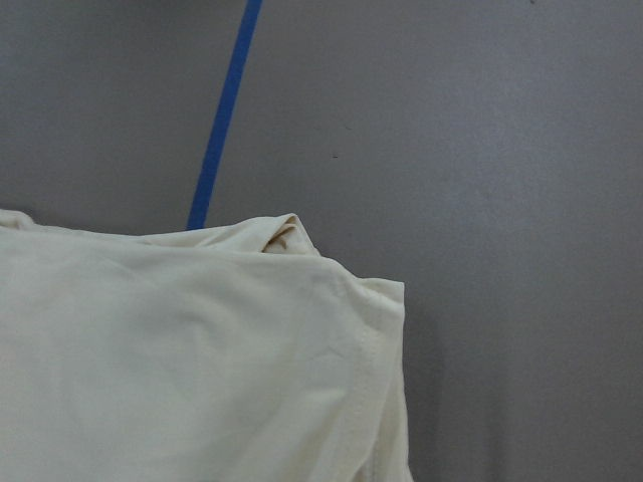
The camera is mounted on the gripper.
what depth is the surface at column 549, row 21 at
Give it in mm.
306
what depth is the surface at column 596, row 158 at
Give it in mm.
277
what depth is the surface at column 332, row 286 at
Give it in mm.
241
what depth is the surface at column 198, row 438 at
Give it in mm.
225
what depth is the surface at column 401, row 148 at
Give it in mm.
283
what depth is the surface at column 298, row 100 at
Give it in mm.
294
